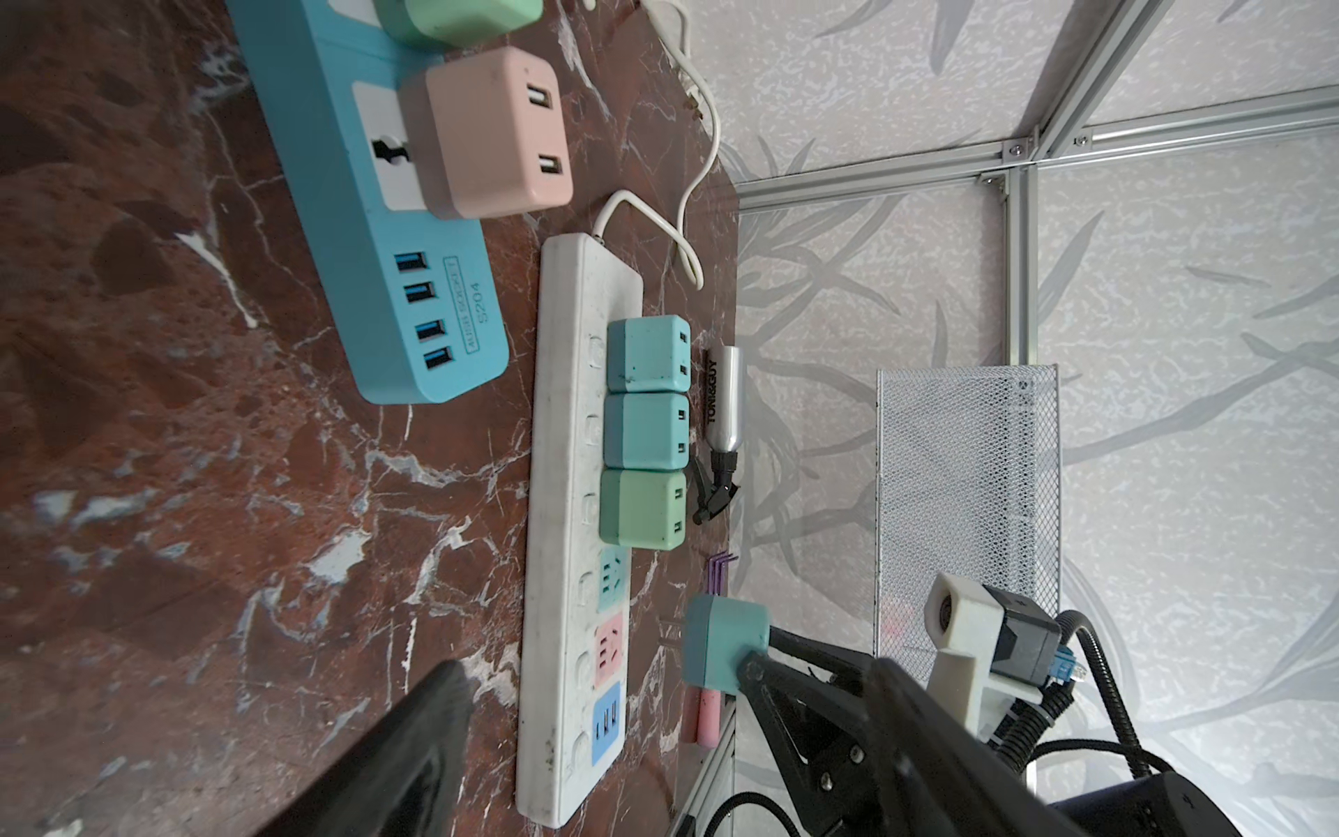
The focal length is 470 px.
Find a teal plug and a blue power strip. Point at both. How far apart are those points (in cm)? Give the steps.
Teal plug: at (644, 416), depth ≈ 27.2 cm
Blue power strip: at (402, 266), depth ≈ 16.0 cm
Difference across the image ≈ 9.1 cm
Depth difference = 27.2 - 16.0 = 11.2 cm
Distance = sqrt(difference across the image^2 + depth difference^2) = sqrt(9.1^2 + 11.2^2) = 14.4 cm
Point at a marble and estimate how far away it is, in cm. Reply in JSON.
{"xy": [262, 545], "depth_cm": 14.7}
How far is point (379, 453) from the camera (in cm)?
18.2
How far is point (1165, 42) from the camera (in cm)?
45.3
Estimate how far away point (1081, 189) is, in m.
0.595
